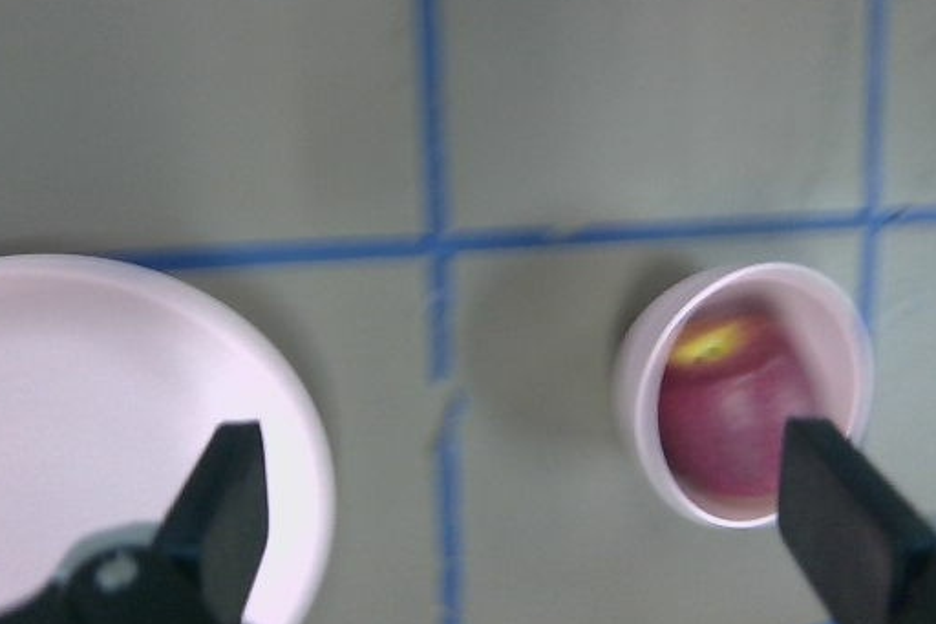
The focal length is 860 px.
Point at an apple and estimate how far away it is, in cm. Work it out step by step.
Position in the image: (733, 383)
Opposite edges: (739, 313), (739, 496)
Size in the image = 496 − 313 = 183 px
Actual size ≈ 8.2 cm
Depth = focal length × actual size ÷ size in the image = 860 × 8.2 ÷ 183 = 38.5 cm
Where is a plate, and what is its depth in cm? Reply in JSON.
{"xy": [44, 396], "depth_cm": 29.5}
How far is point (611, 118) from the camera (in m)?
0.38
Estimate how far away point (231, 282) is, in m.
0.32
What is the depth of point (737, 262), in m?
0.42
